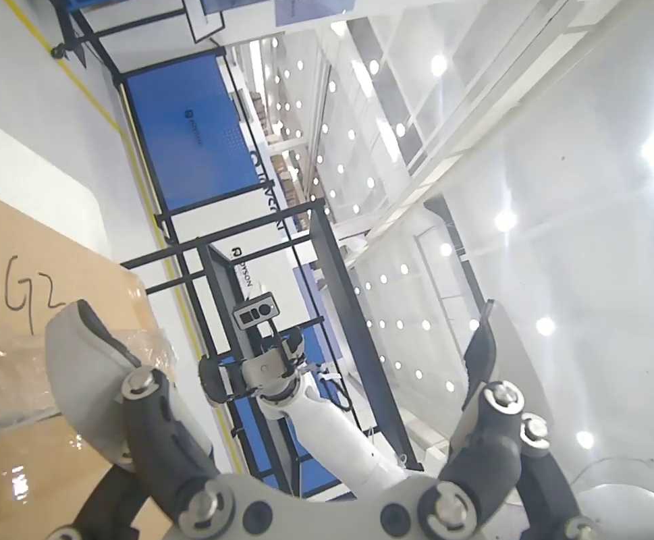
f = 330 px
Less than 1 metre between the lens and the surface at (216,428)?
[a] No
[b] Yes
a
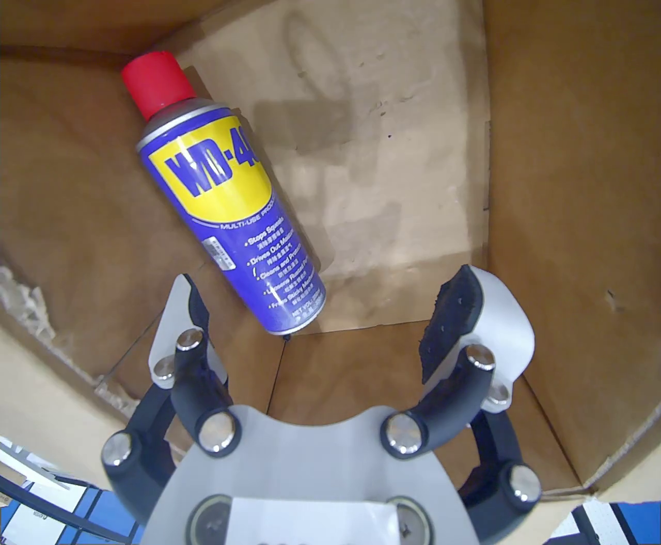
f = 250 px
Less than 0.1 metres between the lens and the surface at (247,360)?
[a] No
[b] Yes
a
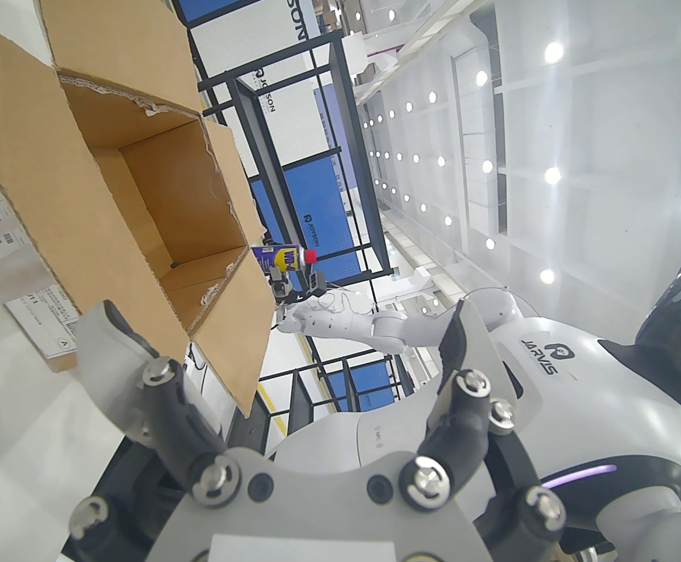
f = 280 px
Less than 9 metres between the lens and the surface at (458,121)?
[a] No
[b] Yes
b
